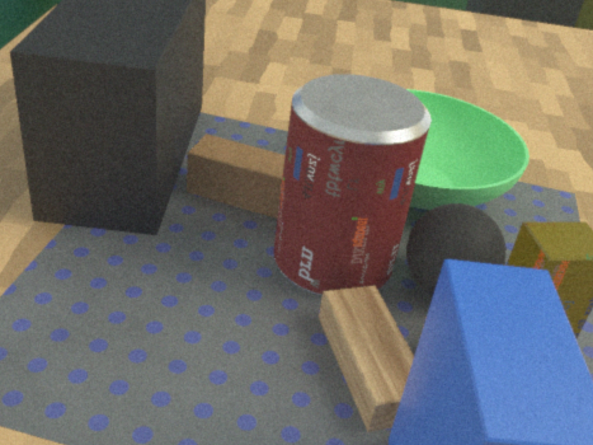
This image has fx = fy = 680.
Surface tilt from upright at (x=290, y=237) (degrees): 0°
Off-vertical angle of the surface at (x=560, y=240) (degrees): 90°
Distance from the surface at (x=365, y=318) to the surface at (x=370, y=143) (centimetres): 9.1 centimetres
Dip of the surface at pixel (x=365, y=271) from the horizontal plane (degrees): 90°
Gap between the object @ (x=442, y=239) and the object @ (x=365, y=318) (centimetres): 2.7 centimetres
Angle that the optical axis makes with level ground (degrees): 36°
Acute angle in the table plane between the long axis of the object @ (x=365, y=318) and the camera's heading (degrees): 21°
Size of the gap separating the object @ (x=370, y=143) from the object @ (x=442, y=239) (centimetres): 0.4 centimetres
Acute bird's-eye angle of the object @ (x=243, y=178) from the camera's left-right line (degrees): 18°
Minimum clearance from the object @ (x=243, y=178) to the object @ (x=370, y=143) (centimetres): 0.7 centimetres
